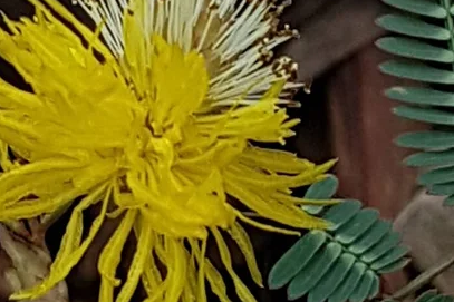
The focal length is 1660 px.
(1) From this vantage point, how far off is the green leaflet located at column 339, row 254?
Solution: It's 7.1 in away.
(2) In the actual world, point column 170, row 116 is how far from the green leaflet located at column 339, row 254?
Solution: Somewhere around 1.2 in.
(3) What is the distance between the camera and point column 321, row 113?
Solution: Close to 9.4 in.
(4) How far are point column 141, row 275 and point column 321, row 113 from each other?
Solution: My estimate is 3.1 in.
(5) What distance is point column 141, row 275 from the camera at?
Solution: It's roughly 6.5 in from the lens.
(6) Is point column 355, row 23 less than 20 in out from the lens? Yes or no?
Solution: Yes
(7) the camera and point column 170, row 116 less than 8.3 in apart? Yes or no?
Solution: Yes
